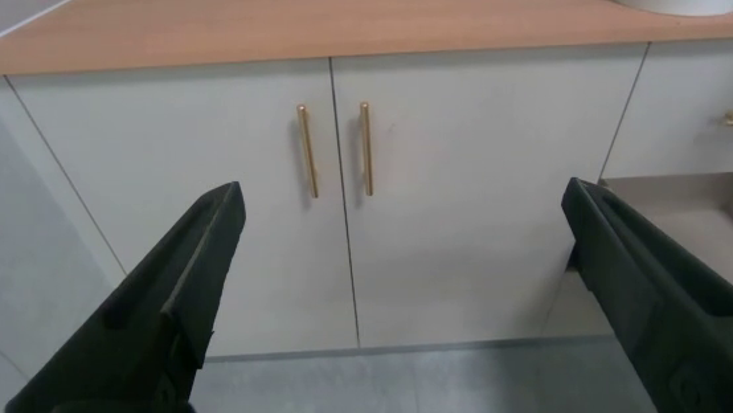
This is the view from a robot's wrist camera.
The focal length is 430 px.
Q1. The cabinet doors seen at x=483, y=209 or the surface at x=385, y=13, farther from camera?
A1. cabinet doors seen at x=483, y=209

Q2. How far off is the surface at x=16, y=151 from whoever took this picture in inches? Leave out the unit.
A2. 22.9

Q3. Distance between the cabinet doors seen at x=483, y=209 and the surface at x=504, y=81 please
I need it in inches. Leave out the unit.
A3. 8.8

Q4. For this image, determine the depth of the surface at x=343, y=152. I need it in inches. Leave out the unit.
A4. 24.6

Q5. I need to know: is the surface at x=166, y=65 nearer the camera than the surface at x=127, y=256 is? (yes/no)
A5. Yes

